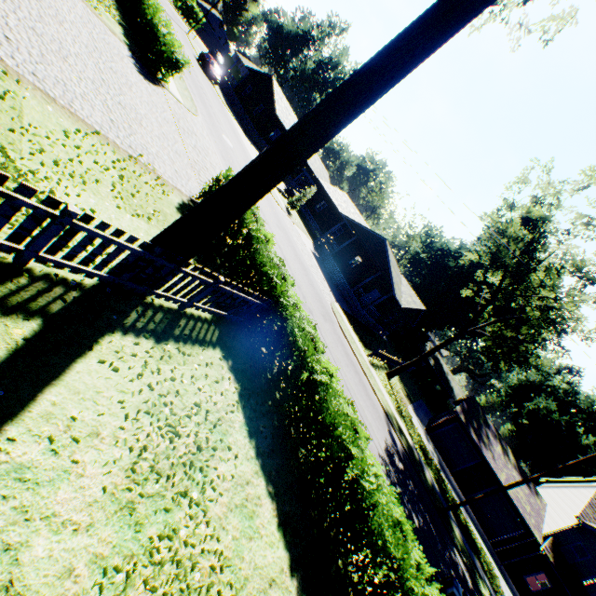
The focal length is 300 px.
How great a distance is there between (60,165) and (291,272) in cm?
1259

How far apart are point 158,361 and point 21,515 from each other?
2721 millimetres

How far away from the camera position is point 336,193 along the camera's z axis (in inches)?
1672

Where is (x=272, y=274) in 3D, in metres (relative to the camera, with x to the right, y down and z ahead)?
(-0.75, -0.70, 8.77)

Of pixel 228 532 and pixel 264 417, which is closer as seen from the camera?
pixel 228 532

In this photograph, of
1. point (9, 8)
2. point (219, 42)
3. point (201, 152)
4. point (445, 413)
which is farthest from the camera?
point (219, 42)

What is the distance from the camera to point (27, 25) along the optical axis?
26.2 feet

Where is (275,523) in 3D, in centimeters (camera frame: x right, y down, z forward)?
(-44, 436, 576)

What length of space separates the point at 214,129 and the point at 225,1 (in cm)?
8201

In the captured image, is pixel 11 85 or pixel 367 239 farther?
pixel 367 239

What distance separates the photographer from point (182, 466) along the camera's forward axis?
4.75m

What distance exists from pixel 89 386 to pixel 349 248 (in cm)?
3551

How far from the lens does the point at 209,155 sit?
16.3 m

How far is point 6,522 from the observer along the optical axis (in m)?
2.85

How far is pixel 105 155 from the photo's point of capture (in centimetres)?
776

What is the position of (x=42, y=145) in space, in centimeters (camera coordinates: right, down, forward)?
(-511, -304, 595)

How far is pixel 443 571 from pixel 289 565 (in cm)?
1092

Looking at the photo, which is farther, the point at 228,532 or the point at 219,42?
the point at 219,42

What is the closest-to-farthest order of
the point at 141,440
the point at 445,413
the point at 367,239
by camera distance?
the point at 141,440 < the point at 367,239 < the point at 445,413

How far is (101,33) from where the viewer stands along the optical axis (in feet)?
41.1

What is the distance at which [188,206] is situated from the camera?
1048cm

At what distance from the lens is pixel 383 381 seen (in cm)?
2395

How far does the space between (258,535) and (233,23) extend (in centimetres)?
10256
